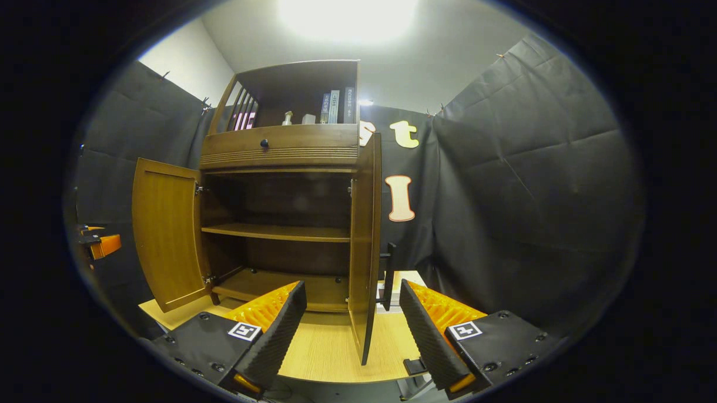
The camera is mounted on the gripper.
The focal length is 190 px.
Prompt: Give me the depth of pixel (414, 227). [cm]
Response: 112.9

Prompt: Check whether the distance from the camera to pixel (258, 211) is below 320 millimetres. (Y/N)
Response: N

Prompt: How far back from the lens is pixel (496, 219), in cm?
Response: 62.3

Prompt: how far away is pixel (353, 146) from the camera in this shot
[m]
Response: 0.517

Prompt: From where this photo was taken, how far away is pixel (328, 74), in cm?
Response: 63.7

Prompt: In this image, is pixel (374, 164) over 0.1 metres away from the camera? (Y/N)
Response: Y

